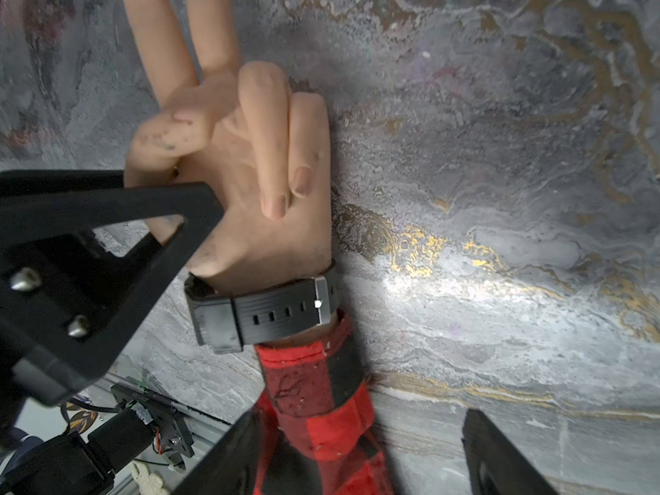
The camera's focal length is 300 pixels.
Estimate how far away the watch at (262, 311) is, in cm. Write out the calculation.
Real size ~ 7.1 cm
Edge pixels: (191, 316), (337, 306)
Size in pixels = sqrt((337 - 191)**2 + (316 - 306)**2) = 146 px
Distance from the camera = focal length * real size / size in pixels = 300 * 7.1 / 146 = 14.6 cm
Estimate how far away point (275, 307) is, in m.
0.147
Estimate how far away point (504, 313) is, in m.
0.139
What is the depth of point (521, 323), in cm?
13.7
